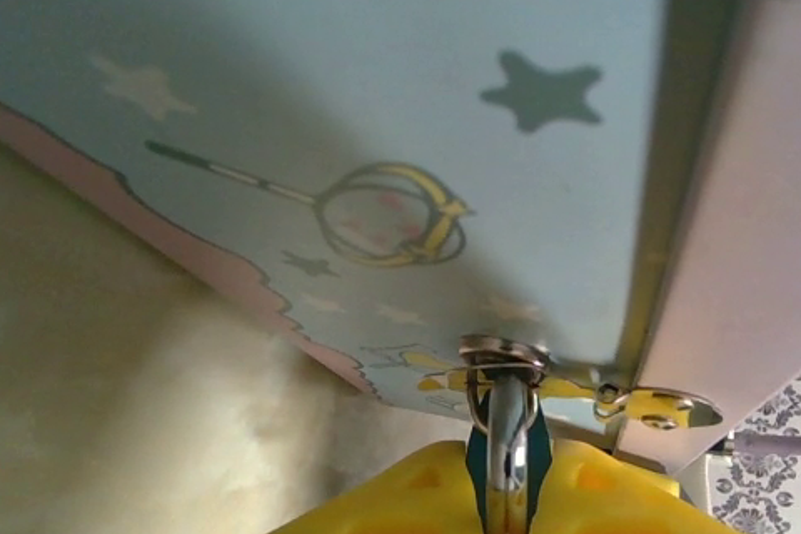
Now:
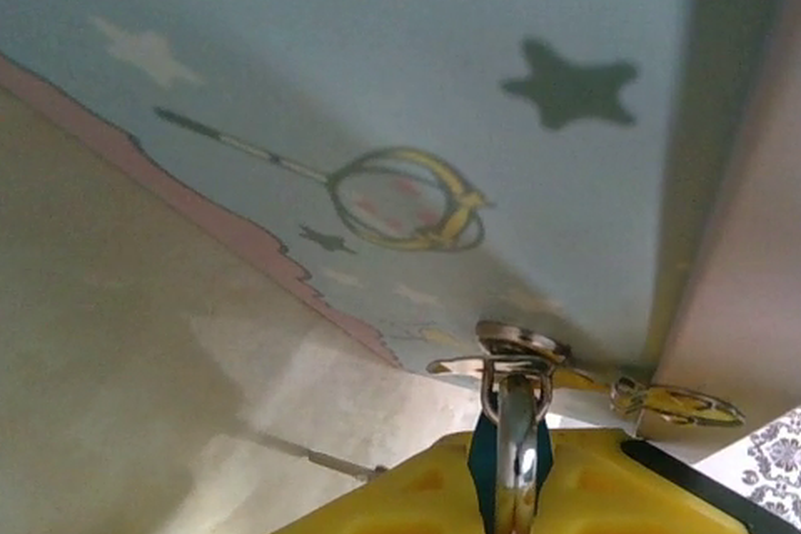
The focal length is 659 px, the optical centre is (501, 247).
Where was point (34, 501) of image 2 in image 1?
out of view
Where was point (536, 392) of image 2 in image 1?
on the gripper
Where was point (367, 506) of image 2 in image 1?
on the gripper
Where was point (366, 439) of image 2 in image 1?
out of view
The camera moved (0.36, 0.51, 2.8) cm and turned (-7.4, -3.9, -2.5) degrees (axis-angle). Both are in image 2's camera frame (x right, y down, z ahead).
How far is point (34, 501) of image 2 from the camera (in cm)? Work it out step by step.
Same point in image 1: out of view, so can't triangulate
Depth ≈ 7.0 cm
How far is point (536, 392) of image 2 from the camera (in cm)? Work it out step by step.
Same point in image 1: it moves with the camera, so can't triangulate
Depth ≈ 8.4 cm
